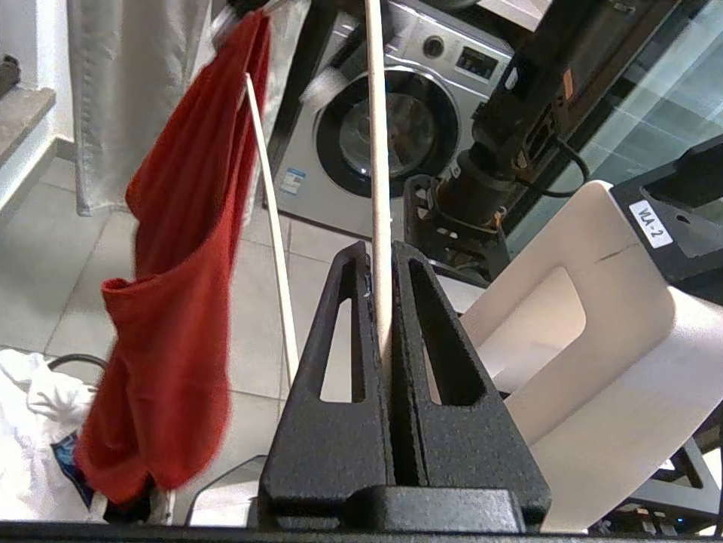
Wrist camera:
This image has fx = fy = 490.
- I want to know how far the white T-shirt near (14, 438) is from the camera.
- 71.6cm
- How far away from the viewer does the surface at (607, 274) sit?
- 31.2cm
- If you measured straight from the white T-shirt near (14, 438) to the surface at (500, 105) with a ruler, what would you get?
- 83.4cm
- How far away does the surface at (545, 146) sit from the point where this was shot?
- 58.8cm
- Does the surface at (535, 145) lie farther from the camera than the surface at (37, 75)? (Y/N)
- N
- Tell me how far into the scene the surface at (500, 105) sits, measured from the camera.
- 56.8cm
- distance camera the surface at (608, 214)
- 32.9cm
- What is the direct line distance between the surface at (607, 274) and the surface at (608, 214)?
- 4.3cm
